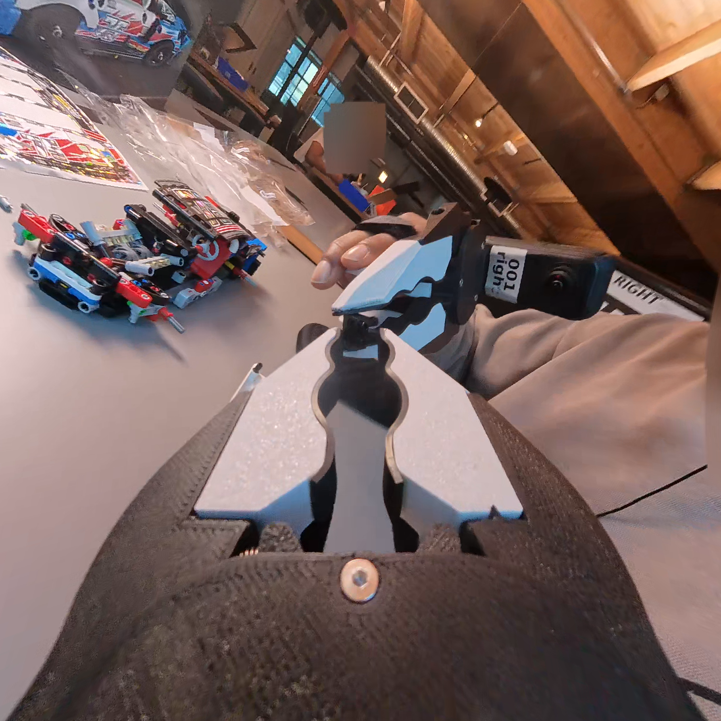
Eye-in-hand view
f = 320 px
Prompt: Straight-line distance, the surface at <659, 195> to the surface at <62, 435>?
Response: 4.838 m.

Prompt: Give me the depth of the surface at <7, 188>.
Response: 0.246 m.

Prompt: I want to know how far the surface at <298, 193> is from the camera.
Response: 1.058 m.

